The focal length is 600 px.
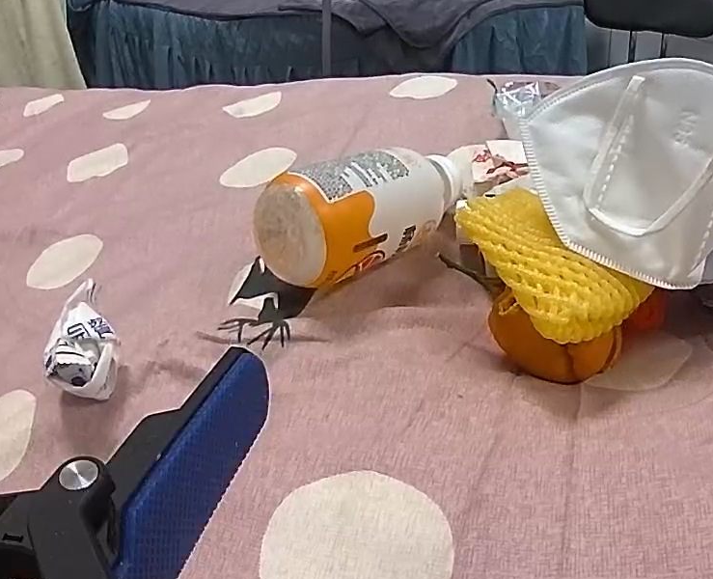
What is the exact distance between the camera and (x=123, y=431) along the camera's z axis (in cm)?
25.3

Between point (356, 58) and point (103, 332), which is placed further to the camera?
point (356, 58)

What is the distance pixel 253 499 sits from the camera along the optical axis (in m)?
0.213

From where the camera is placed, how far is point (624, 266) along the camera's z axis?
9.45 inches

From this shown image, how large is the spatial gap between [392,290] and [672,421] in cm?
15.9

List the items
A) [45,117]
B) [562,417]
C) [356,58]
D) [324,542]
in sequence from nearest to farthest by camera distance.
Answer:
[324,542] < [562,417] < [45,117] < [356,58]

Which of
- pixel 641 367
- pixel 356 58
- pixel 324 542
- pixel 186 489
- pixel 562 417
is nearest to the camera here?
pixel 186 489

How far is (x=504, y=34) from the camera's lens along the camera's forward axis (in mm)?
965

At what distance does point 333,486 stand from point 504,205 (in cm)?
14.7

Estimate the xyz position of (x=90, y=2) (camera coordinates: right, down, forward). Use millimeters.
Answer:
(-1036, -955, 1835)

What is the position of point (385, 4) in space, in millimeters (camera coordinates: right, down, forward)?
(33, -471, 914)

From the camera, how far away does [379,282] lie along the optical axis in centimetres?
32.6

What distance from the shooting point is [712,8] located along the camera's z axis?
1.013 m

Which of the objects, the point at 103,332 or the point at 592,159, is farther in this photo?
the point at 103,332

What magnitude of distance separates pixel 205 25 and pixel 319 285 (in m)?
1.227

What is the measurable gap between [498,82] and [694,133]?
1.207 ft

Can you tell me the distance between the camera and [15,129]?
0.710 m

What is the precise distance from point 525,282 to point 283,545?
0.463 feet

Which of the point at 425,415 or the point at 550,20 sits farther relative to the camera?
the point at 550,20

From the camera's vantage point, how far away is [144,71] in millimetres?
1651

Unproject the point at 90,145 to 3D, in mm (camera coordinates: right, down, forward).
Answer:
(-311, -145, 616)

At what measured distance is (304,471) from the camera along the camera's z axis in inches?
8.78

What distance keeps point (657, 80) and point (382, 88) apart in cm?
39.5
